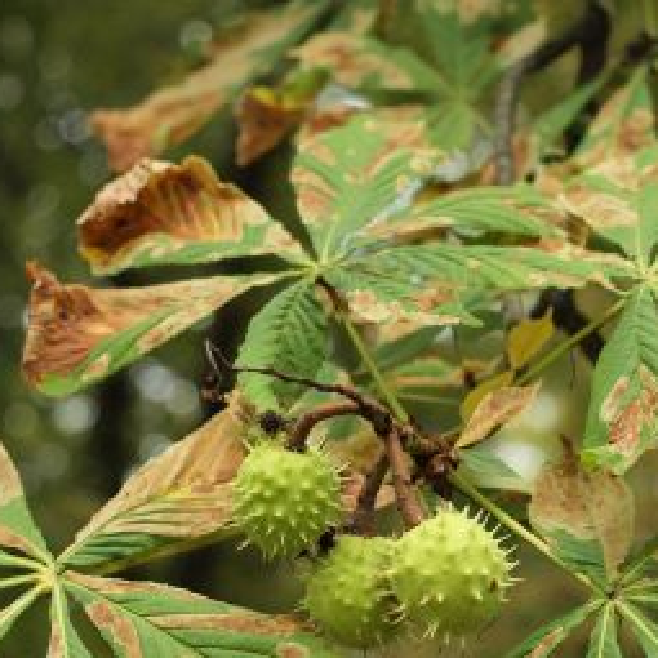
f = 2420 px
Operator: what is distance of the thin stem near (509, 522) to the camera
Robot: 92.9 centimetres.
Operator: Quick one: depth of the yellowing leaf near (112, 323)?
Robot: 98.3 centimetres.
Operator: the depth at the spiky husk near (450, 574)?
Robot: 89.0 centimetres.
